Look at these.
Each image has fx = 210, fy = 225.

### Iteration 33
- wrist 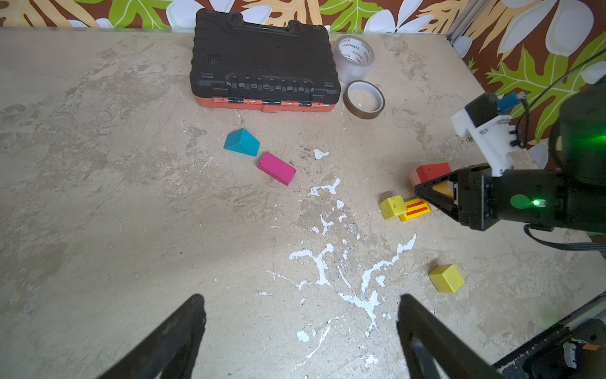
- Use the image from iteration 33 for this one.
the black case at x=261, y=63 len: 25.9 cm

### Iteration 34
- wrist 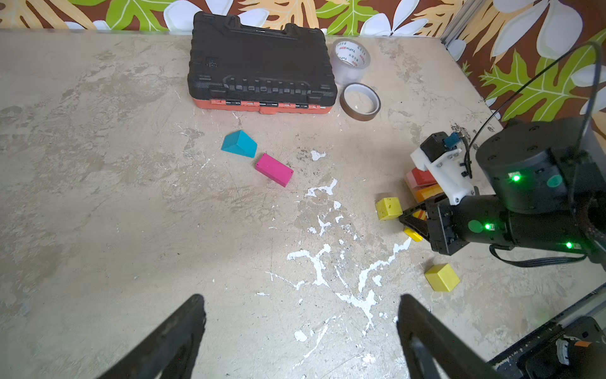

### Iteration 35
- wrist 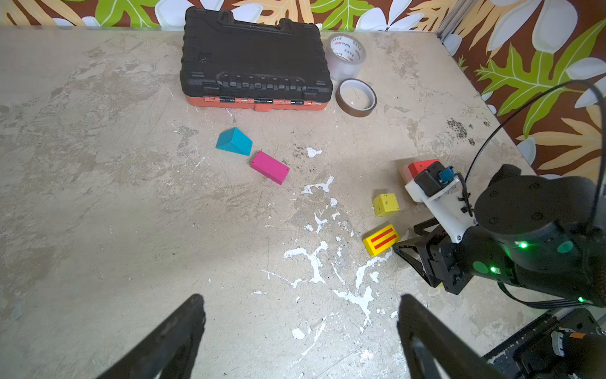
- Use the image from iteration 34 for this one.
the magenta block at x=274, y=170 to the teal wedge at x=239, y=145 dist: 6.9 cm
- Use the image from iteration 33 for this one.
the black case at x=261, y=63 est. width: 17.3 cm
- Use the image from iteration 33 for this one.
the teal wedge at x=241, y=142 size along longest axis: 5.8 cm
